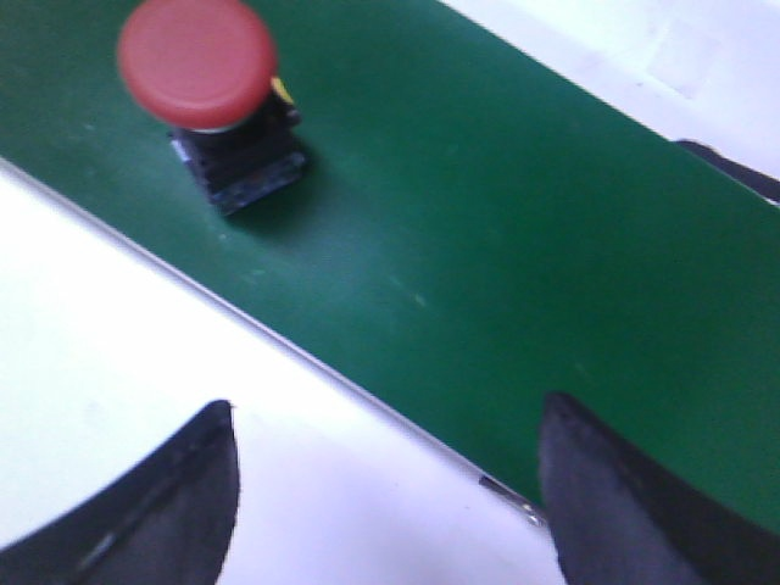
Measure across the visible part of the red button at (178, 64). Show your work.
Physical span ~ 3.8 cm
Edge pixels: (118, 64), (276, 64)
Apparent span = 276 - 118 = 158 px
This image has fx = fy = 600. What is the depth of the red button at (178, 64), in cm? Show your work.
Distance = focal length * physical span / apparent span = 600 * 3.8 / 158 = 14.4 cm
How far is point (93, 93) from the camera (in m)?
0.22
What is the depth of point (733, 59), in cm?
33.5
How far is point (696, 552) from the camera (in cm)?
6.6
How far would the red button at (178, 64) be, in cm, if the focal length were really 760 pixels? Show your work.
Distance = focal length * physical span / apparent span = 760 * 3.8 / 158 = 18.3 cm
